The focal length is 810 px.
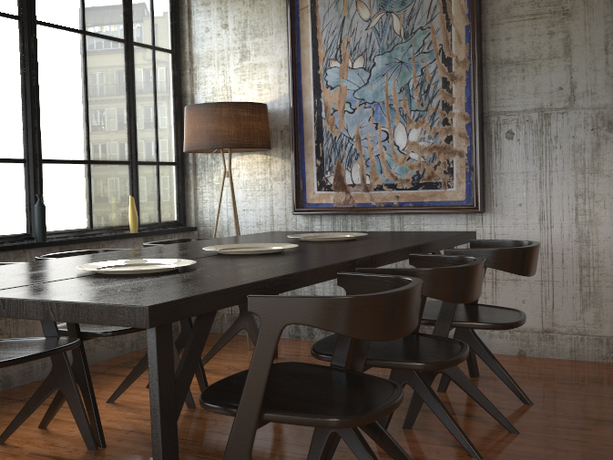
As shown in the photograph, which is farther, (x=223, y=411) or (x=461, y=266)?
(x=461, y=266)

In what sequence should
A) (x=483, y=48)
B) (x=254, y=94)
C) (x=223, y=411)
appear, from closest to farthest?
(x=223, y=411) → (x=483, y=48) → (x=254, y=94)

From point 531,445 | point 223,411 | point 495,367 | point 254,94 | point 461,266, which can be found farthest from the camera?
point 254,94

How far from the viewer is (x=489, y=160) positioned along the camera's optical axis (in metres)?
6.33

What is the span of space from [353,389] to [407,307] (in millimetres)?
450

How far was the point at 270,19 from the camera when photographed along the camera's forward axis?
7.11 meters

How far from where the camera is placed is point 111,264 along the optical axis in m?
3.66

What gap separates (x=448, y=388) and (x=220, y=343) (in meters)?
1.69

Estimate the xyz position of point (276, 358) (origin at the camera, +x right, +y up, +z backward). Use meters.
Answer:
(-0.24, -1.01, -6.38)

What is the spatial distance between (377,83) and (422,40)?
19.3 inches

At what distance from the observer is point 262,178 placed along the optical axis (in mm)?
7245

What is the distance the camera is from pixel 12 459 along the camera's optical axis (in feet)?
13.3

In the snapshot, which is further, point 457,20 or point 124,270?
point 457,20

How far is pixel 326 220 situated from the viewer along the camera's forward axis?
6985 millimetres

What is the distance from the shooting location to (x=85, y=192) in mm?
6361

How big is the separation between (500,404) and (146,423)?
2.11 meters

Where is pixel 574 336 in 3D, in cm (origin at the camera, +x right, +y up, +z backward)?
(198, -79, -614)

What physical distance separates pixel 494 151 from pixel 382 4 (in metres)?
1.51

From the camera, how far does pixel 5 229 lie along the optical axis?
18.5 ft

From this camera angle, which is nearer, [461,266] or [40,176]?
[461,266]

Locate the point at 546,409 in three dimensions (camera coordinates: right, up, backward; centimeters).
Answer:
(140, -105, -484)

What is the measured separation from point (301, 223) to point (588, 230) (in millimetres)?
2358

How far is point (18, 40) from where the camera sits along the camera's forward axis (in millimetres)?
5727
